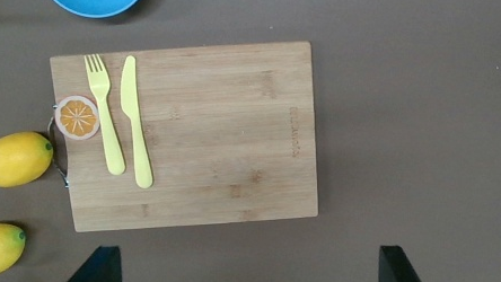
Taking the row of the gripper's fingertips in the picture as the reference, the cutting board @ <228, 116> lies above it.
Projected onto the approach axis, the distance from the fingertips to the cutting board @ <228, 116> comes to 16.0 inches.
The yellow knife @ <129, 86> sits 17.2 inches from the gripper's fingertips.
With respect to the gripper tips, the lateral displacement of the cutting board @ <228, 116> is 2.2 inches left.
